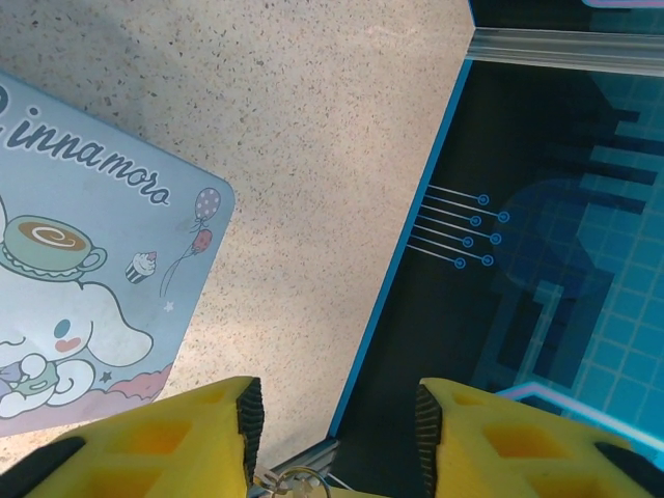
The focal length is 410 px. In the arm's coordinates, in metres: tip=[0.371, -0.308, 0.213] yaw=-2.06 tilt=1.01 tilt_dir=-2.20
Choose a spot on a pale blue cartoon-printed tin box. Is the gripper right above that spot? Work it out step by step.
Pale blue cartoon-printed tin box: pixel (114, 225)
Spot straight below the gripper: (60, 242)
Error right in the picture ≈ 0.021 m
Error up in the picture ≈ -0.003 m
Picture right, in the arm's axes = (cos(yaw), sin(yaw)) = (cos(-2.06), sin(-2.06)) = (-0.470, -0.883)
Picture up, in the arm's axes = (-sin(yaw), cos(yaw)) = (0.883, -0.470)
Move = error right * picture right + error up * picture up = 0.021 * (-0.470, -0.883) + (-0.003) * (0.883, -0.470) = (-0.013, -0.017) m
Target = tip + move = (0.371, -0.308) + (-0.013, -0.017) = (0.358, -0.325) m
Distance to move = sqrt((-0.013)^2 + (-0.017)^2) = 0.021 m
Lined up (within 0.02 m)? 0.021 >= 0.02, so no
